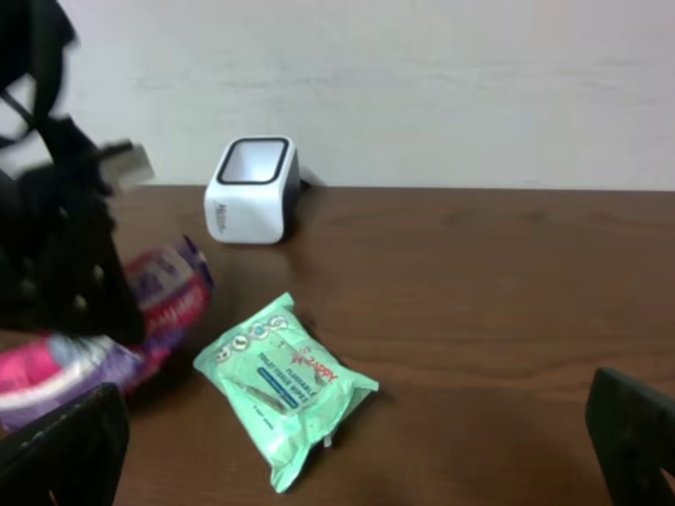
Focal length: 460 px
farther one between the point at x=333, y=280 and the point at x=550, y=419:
the point at x=333, y=280
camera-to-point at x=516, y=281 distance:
0.410m
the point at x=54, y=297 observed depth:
0.225m
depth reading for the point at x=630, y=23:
0.455m
